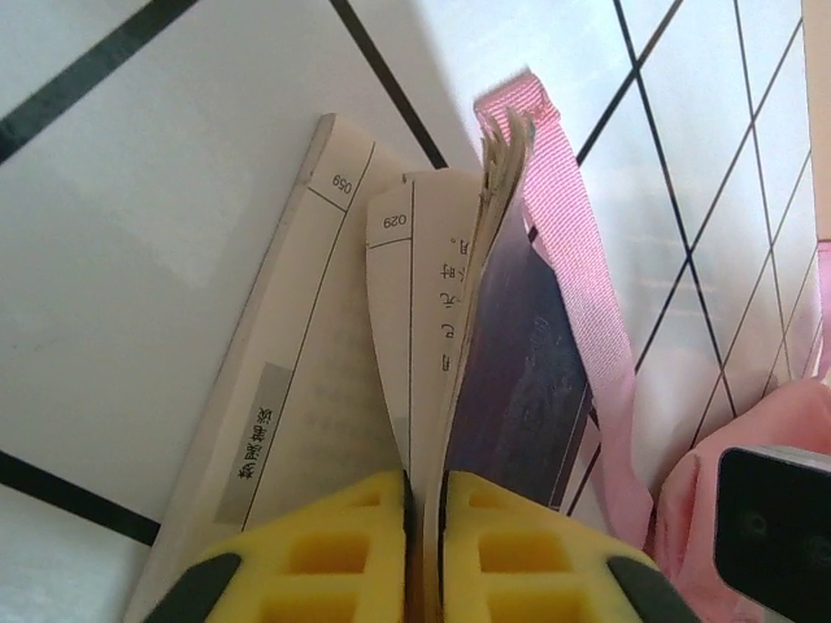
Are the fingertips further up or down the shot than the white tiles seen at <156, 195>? In the shot, the fingertips appear further down.
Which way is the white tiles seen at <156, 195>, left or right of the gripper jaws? From what I can see, left.
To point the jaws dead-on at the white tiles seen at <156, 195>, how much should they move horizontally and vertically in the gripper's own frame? The gripper should go 44 mm left and 52 mm up.
